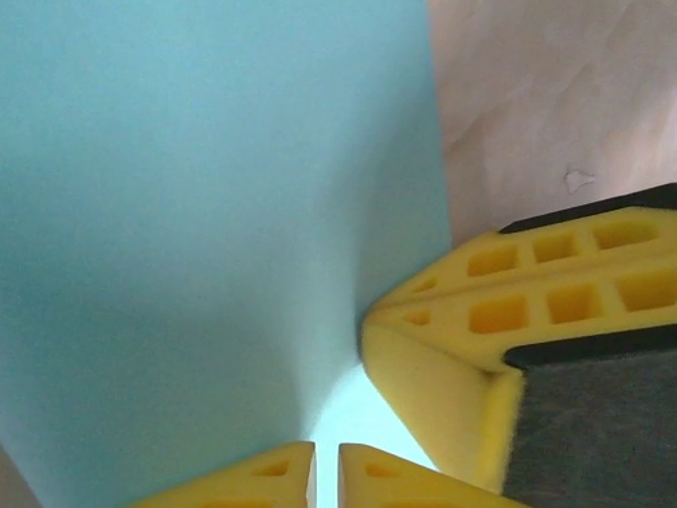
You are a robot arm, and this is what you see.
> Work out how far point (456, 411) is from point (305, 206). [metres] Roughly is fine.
0.04 m
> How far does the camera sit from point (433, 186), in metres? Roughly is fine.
0.11 m
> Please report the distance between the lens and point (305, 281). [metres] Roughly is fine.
0.10 m
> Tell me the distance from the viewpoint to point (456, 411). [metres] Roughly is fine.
0.09 m
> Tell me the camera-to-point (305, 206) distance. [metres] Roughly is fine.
0.10 m
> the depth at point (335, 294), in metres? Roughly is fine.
0.10 m
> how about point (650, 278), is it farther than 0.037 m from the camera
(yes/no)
Yes
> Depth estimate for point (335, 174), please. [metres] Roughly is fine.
0.10 m
